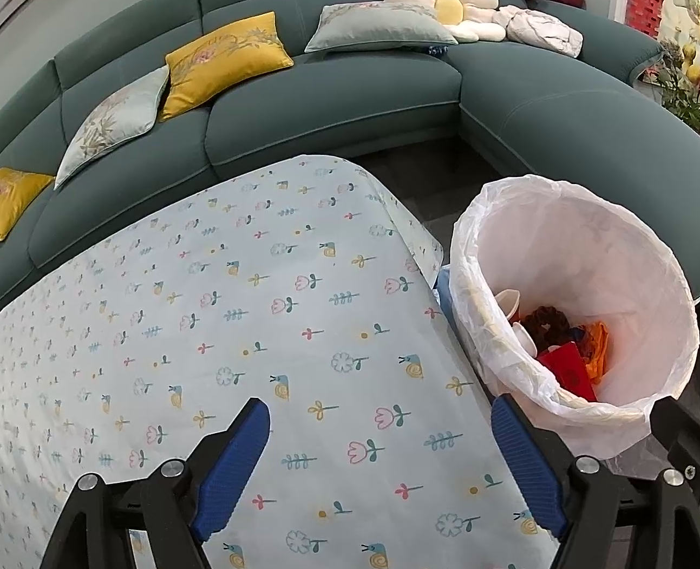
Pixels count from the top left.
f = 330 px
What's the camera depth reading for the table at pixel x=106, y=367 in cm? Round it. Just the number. 27
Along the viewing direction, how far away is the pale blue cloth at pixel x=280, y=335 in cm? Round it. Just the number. 26
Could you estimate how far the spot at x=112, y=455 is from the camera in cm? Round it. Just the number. 21
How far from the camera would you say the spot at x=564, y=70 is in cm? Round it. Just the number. 68
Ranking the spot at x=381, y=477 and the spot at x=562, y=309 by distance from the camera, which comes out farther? spot at x=562, y=309
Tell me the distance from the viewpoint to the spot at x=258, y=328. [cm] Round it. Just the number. 27
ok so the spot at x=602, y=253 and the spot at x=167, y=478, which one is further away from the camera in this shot spot at x=602, y=253
